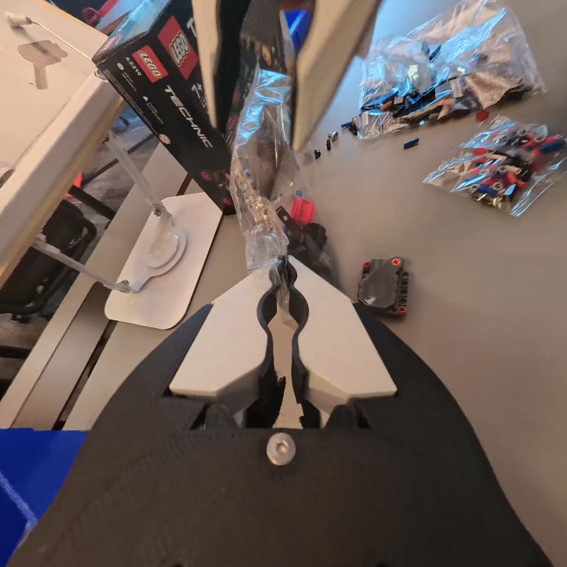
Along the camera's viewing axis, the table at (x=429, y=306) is 20.3 cm out.
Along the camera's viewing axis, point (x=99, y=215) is 211.5 cm out.
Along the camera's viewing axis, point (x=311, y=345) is 7.7 cm out.
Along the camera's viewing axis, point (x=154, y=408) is 6.0 cm out.
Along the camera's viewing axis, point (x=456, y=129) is 26.2 cm out.
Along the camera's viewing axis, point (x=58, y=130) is 20.3 cm out.
